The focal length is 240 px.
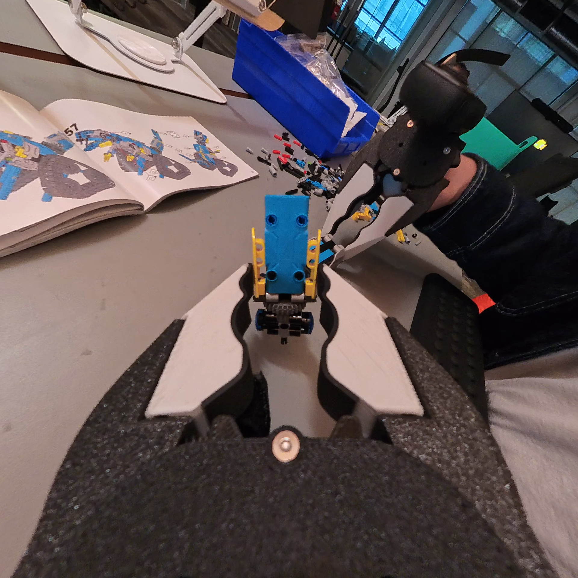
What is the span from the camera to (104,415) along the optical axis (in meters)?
0.06

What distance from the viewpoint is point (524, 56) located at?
4260 millimetres

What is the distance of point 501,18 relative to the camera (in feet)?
13.89

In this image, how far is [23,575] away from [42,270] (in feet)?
0.54

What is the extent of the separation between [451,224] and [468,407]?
1.038 feet

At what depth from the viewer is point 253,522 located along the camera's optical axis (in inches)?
1.63

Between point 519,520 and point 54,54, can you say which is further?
point 54,54

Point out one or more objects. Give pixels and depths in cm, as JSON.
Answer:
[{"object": "toy-brick sub-assembly", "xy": [286, 247], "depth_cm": 12.9}, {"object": "blue bin", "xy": [300, 94], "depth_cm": 45.8}, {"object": "grey table", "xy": [125, 297], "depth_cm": 16.4}, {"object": "open instruction booklet", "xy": [109, 162], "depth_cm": 21.1}]

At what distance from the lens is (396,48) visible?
4.75 meters

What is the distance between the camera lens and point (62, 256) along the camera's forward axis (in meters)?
0.16

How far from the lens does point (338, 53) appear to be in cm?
339.0

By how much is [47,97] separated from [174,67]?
0.25 metres

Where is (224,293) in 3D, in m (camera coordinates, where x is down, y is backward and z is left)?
(0.002, -0.106, 0.028)

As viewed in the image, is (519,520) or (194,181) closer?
(519,520)

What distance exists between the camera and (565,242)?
29.6cm

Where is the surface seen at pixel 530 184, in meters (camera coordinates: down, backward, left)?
(-0.361, -0.842, -0.837)

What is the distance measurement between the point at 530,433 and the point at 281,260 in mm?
264

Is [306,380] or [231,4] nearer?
[306,380]
